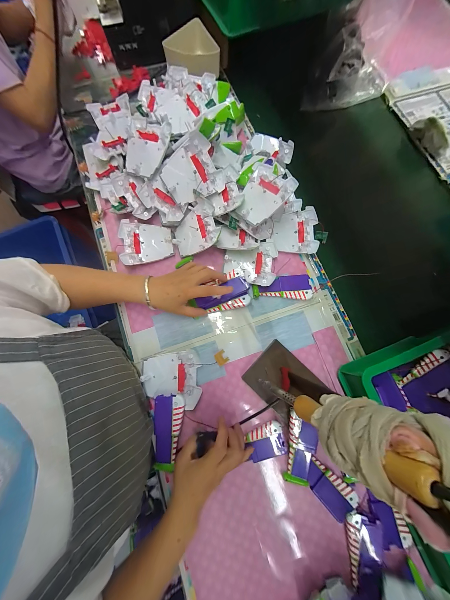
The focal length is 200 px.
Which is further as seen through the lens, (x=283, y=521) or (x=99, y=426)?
(x=283, y=521)

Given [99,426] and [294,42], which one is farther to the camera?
[294,42]

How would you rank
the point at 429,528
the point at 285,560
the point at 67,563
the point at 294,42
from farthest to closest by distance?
the point at 294,42
the point at 285,560
the point at 67,563
the point at 429,528

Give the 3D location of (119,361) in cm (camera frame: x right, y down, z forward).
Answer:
(-15.3, 8.8, 28.4)

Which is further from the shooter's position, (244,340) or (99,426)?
(244,340)

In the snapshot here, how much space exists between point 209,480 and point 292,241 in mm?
448

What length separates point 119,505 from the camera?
21.5 centimetres

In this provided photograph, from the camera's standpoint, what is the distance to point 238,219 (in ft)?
1.330

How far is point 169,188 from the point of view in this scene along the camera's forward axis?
0.379m

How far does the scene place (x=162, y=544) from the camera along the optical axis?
26.3 centimetres

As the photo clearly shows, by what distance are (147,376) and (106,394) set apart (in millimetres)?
118

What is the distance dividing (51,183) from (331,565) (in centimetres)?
112.4

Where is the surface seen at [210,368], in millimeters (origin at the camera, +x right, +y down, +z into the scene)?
(-28, 134, 384)

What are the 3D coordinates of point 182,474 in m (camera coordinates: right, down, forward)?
(-0.064, 0.262, 0.292)

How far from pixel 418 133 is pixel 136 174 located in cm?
70.8

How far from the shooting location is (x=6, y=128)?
49.7 centimetres

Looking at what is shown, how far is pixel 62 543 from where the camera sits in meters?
0.166

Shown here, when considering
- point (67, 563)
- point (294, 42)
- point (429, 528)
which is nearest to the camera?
point (429, 528)

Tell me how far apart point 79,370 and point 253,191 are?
0.414m

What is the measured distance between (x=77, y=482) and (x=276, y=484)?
30.7cm

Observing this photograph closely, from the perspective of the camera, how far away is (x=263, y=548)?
1.045ft

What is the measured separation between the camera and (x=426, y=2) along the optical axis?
0.544m

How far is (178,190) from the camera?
388mm
